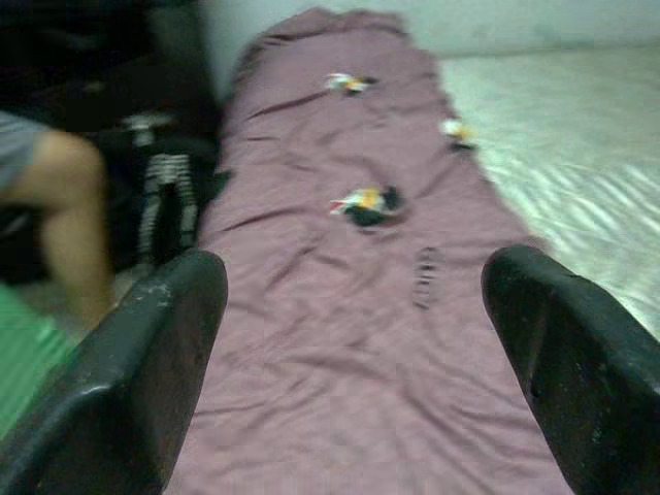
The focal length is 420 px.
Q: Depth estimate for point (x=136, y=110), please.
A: about 94.2 cm
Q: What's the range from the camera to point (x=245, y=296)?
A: about 52.4 cm
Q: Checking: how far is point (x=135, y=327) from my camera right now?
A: about 6.4 cm
